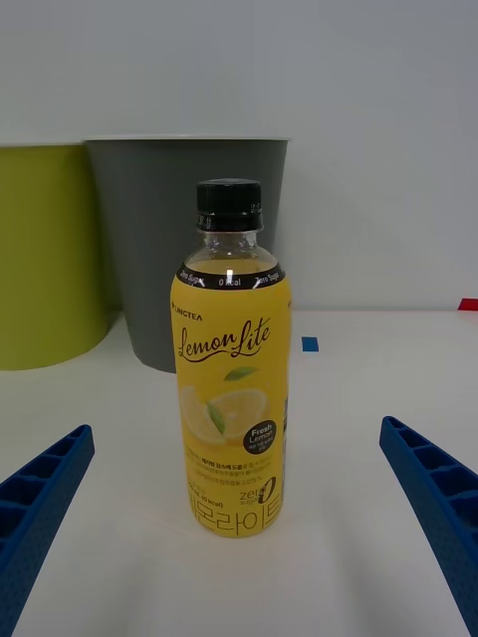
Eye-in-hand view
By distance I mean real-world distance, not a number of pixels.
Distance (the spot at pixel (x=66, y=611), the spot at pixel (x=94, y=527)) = 4.9 cm.
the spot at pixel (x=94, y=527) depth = 24.5 cm.
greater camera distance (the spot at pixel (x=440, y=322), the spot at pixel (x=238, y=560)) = The spot at pixel (x=440, y=322).
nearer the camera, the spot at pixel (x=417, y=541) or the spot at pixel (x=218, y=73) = The spot at pixel (x=417, y=541).
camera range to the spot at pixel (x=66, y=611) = 20.0 cm.
